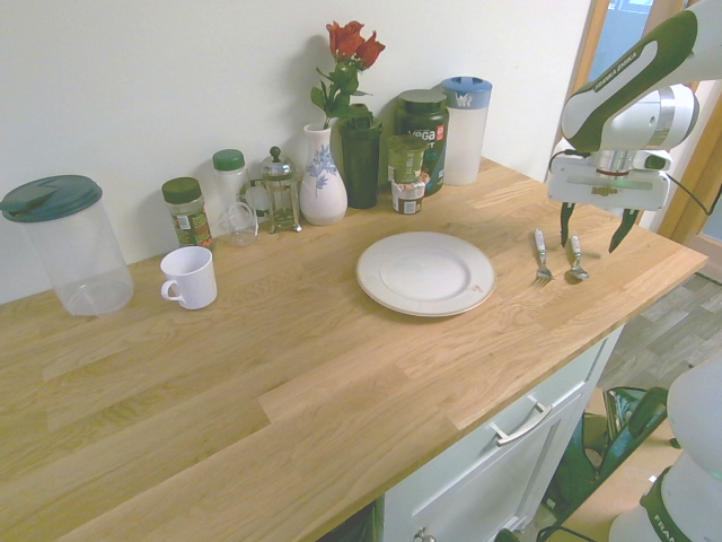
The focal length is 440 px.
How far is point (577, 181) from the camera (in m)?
0.816
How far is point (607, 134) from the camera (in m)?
0.644
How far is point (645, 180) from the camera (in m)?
0.779
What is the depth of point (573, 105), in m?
0.657
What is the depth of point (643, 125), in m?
0.633
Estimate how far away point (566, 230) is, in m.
0.875
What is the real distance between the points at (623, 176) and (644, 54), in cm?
30.9
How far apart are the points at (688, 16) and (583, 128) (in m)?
0.184
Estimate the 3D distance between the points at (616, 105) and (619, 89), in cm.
2.3
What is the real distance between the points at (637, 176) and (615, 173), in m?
0.041
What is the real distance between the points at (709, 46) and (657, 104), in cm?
17.3
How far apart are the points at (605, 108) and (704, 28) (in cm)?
14.3
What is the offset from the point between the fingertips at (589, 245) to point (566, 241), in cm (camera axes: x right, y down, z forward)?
-4.6, -0.9, -0.1
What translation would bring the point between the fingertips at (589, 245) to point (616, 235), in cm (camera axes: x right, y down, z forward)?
3.4, -1.7, -3.5
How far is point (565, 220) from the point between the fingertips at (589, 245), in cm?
7.7
